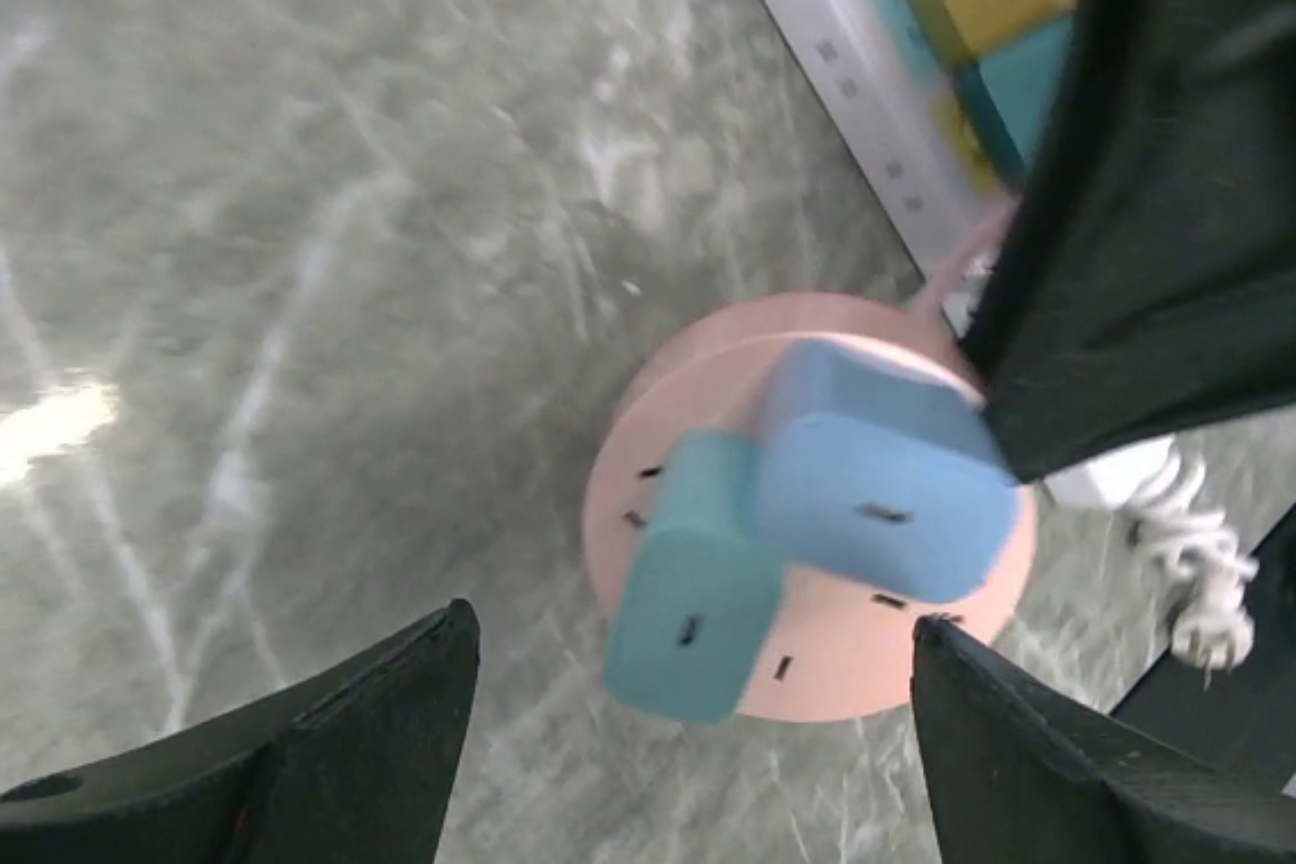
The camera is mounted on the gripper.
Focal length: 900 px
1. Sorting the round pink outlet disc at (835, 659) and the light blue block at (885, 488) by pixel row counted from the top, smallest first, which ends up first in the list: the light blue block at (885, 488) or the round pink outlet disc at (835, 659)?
the light blue block
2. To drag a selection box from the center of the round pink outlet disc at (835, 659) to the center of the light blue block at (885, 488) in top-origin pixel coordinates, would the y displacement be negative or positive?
negative
